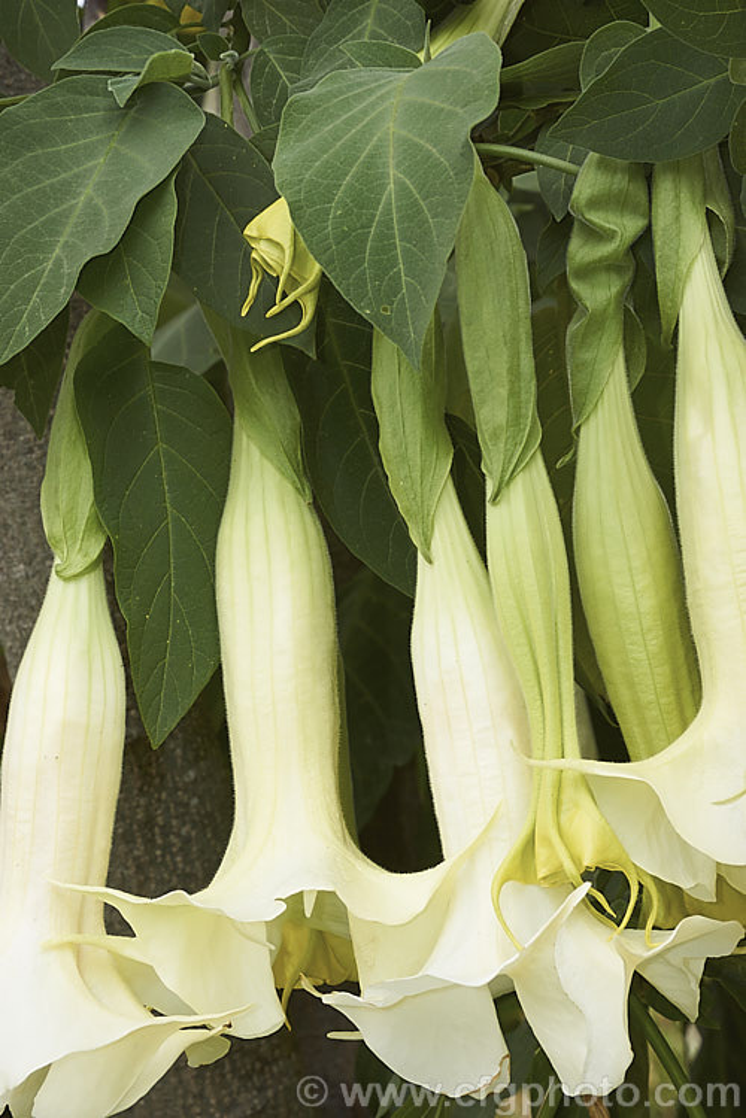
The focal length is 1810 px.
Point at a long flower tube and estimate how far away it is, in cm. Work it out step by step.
Pixel: (272, 778)
Opposite edges: (240, 425), (263, 1033)
Span in the image = sqrt((263 - 240)^2 + (1033 - 425)^2) = 608 px
True span: about 19.8 cm
Distance from the camera = focal length * true span / span in the image = 1810 * 19.8 / 608 = 58.9 cm
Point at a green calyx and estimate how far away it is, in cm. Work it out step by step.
Pixel: (72, 473)
Opposite edges: (69, 577), (93, 312)
Span in the image = sqrt((93 - 69)^2 + (577 - 312)^2) = 266 px
True span: about 9.3 cm
Distance from the camera = focal length * true span / span in the image = 1810 * 9.3 / 266 = 63.3 cm
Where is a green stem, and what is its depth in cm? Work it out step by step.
Pixel: (527, 157)
Opposite edges: (475, 145), (579, 169)
Span in the image = sqrt((579 - 475)^2 + (169 - 145)^2) = 107 px
True span: about 3.5 cm
Distance from the camera = focal length * true span / span in the image = 1810 * 3.5 / 107 = 59.2 cm
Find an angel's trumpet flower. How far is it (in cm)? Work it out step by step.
Pixel: (627, 513)
Opposite edges: (591, 155), (663, 889)
Span in the image = sqrt((663 - 591)^2 + (889 - 155)^2) = 738 px
True span: about 23.5 cm
Distance from the camera = focal length * true span / span in the image = 1810 * 23.5 / 738 = 57.6 cm
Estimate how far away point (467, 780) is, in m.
0.561
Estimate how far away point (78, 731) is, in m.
0.593
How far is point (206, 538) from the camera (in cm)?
62.7
